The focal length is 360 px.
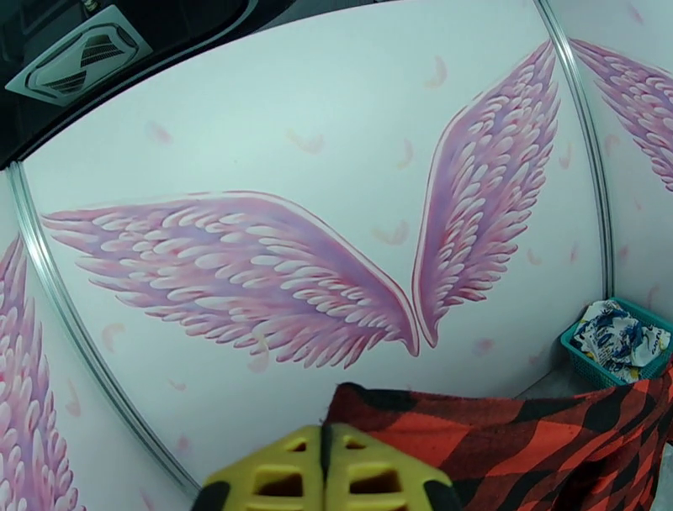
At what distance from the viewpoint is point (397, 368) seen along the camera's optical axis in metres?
0.669

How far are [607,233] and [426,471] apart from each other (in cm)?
95.4

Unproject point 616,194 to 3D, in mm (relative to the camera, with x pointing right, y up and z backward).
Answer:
(723, 172, -630)

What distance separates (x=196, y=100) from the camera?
49.6cm

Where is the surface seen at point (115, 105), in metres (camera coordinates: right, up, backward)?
(-0.356, 0.266, -0.467)

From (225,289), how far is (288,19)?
2.811 meters

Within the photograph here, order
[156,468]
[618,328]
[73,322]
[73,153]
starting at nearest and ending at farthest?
[73,153] → [73,322] → [156,468] → [618,328]

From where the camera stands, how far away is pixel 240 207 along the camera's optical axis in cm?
54.9

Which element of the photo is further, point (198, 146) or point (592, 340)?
point (592, 340)

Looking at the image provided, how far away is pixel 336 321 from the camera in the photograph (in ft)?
2.046

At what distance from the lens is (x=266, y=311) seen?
596mm

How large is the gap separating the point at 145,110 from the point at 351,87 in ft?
1.136

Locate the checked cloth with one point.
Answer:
(522, 454)

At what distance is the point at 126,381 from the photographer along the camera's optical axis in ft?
1.880

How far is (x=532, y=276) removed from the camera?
0.688 meters

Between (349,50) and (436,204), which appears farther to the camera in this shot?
(436,204)

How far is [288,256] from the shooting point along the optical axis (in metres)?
0.582

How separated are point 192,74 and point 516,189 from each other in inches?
25.36
